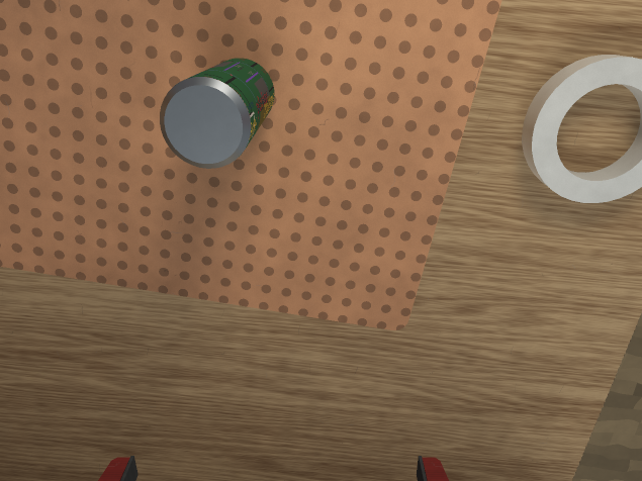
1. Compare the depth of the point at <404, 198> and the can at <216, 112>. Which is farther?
The point at <404, 198>
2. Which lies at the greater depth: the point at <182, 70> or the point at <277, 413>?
The point at <277, 413>
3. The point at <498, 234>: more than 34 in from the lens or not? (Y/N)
N
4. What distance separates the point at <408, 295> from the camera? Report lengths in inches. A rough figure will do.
19 in
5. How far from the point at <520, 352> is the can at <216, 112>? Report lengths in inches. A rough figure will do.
15 in
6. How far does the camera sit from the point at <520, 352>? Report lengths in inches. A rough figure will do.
20 in
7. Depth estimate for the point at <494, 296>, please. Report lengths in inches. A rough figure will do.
19 in
